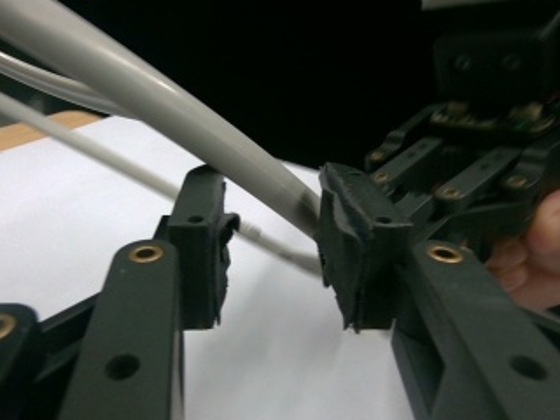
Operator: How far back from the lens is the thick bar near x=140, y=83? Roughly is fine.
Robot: roughly 4 in
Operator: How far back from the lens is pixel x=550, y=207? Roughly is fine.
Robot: roughly 6 in
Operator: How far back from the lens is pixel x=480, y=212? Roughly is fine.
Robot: roughly 6 in
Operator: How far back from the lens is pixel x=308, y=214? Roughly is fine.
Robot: roughly 6 in
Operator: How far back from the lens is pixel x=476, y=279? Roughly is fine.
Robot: roughly 3 in
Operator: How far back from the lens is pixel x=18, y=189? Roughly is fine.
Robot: roughly 13 in
